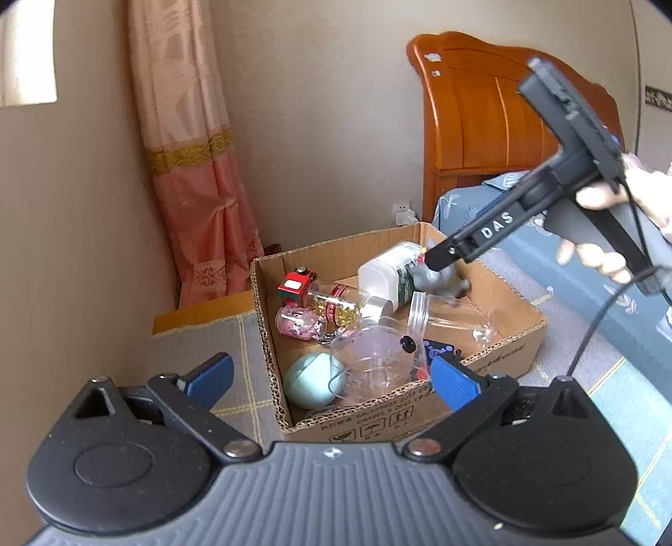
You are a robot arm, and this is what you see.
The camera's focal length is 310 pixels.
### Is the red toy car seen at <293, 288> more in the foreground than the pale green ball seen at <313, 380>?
No.

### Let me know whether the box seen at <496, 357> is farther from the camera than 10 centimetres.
Yes.

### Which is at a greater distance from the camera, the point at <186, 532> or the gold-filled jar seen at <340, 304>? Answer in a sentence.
The more distant is the gold-filled jar seen at <340, 304>.

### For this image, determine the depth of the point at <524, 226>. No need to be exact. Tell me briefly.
Estimated at 80 centimetres.

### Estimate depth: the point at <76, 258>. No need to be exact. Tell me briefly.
Somewhere near 30 centimetres.

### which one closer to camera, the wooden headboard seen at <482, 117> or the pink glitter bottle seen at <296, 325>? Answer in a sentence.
That's the pink glitter bottle.

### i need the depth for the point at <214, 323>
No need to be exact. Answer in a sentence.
I'd estimate 39 centimetres.

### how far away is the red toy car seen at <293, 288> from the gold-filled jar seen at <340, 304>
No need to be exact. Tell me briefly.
Somewhere around 5 centimetres.

